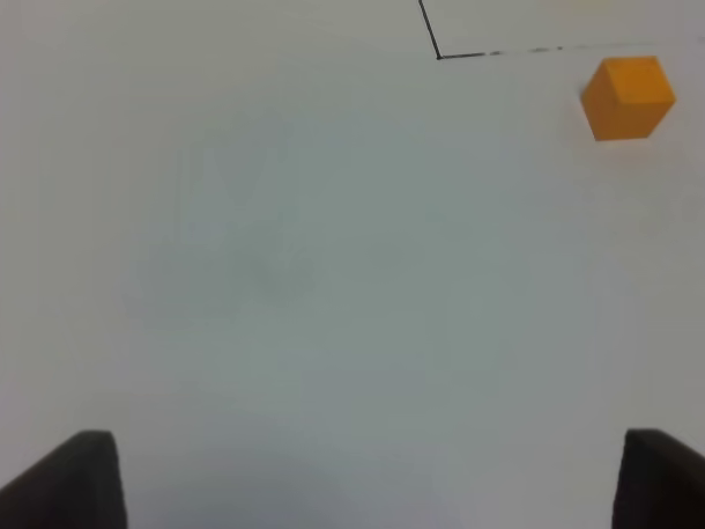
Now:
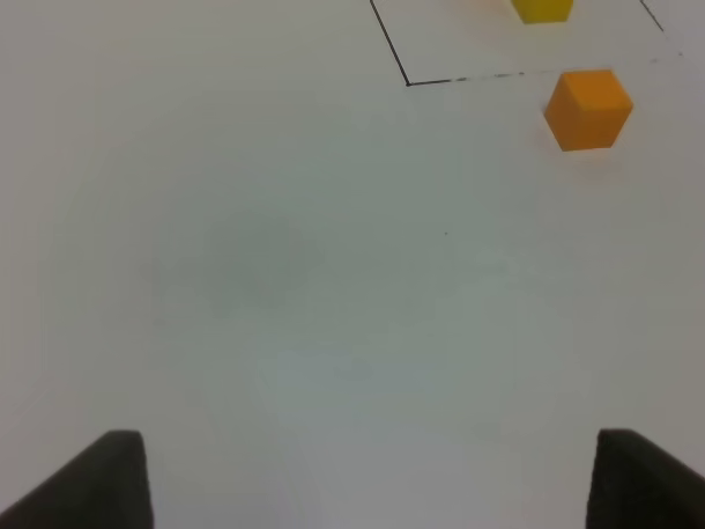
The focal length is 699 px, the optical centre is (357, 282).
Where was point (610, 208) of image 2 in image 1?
[642, 209]
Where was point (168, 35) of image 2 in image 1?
out of view
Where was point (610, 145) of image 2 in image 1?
[648, 135]
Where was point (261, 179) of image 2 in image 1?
[283, 166]
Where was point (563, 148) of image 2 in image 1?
[597, 138]
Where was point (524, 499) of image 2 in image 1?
[533, 522]
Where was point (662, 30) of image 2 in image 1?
out of view
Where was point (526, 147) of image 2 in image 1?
[559, 136]
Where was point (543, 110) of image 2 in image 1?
[580, 93]
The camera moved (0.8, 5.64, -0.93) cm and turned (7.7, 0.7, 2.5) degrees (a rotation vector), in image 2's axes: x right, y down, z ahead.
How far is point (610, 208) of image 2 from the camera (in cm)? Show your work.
In image 1: (642, 209)
Lens distortion: small
Corrected for the turn = (642, 209) rotated by (-7.7, -0.7, -2.5) degrees = (629, 291)
Disparity in y = 291 - 208 = 83 px
Pixels from centre = 291 - 282 = 9 px
Depth = (focal length * move down - pixels from centre * move ahead) / disparity = (699 * 5.64 - 9 * (-0.93)) / 83 = (3942.36 - (-8.37)) / 83 = 3950.73 / 83 = 47.6 cm
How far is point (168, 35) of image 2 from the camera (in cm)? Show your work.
In image 1: out of view, so can't triangulate
Estimated depth ≈ 54.6 cm
